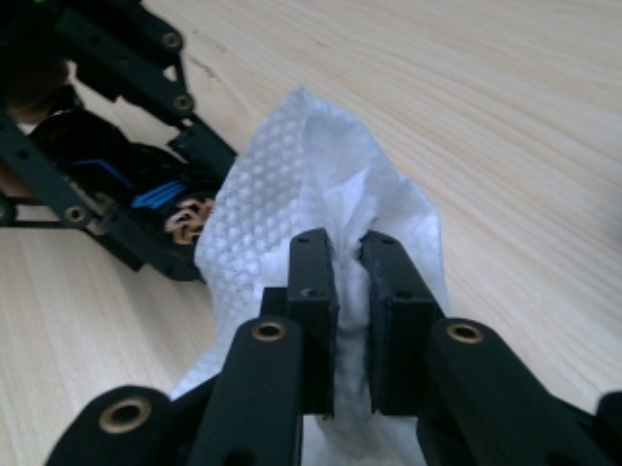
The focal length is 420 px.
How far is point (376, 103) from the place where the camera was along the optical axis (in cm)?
26.2

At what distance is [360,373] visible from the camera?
0.09m

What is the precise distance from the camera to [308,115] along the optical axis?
0.394 ft

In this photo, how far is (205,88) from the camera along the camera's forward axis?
0.30m

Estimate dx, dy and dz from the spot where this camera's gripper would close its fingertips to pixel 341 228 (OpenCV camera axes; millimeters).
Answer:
(2, -8, -4)

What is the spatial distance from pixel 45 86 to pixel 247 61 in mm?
181

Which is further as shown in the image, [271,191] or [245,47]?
[245,47]

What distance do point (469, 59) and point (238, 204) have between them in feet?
0.75

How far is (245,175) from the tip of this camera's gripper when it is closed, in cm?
3.6

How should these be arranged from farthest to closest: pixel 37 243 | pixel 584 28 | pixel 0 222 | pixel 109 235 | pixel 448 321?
pixel 584 28
pixel 37 243
pixel 109 235
pixel 0 222
pixel 448 321

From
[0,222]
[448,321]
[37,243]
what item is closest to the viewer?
[448,321]

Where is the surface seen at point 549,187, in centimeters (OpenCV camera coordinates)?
(11.2, -2.2, 20.2)

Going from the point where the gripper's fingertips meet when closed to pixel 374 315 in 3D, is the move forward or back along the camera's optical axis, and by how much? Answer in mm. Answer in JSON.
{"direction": "back", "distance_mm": 28}

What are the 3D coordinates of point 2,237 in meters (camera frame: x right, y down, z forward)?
(-0.169, 0.003, 0.225)

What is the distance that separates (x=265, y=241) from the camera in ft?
0.41

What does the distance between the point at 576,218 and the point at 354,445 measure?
155 millimetres

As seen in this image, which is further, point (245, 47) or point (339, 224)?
point (245, 47)

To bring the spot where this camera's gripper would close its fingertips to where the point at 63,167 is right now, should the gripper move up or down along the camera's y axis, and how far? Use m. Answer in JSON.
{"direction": "up", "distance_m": 0.031}

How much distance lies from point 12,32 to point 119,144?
0.05m

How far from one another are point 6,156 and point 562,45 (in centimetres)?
31.5

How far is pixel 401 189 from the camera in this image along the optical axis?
129 mm

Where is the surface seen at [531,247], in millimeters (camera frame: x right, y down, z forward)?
(94, 6, 182)

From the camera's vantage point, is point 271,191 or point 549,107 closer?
point 271,191

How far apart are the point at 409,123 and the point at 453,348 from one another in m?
0.20

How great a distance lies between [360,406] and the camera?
87 mm

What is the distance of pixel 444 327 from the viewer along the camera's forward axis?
7.0 centimetres

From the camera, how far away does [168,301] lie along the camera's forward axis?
18.6 cm
